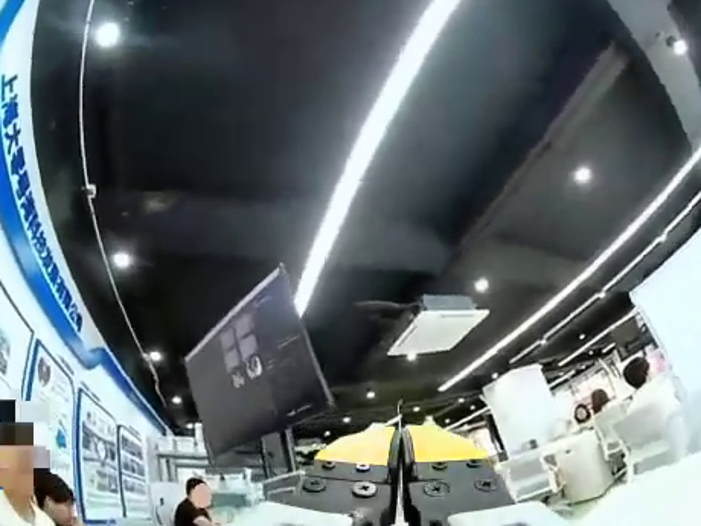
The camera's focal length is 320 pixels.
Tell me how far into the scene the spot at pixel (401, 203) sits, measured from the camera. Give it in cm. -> About 268.3 centimeters.
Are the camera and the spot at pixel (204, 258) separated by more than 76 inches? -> Yes
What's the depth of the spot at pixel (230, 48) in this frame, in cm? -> Maybe 162.9 centimeters.
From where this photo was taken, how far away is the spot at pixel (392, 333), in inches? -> 140.8 inches, roughly.
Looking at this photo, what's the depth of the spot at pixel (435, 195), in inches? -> I'd say 104.9 inches.
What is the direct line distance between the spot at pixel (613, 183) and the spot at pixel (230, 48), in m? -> They're about 3.722 meters apart.
